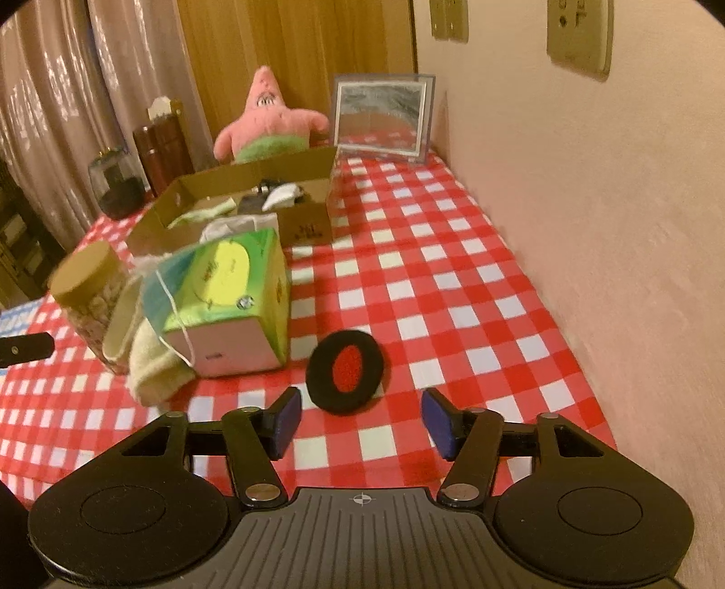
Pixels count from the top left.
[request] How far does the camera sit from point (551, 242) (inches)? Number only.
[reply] 12.3
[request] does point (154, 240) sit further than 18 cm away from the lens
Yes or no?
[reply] yes
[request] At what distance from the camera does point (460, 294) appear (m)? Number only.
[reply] 0.362
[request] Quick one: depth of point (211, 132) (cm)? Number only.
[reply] 68.1
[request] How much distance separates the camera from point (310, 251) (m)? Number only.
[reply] 0.445
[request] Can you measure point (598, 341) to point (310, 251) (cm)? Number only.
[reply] 35.9
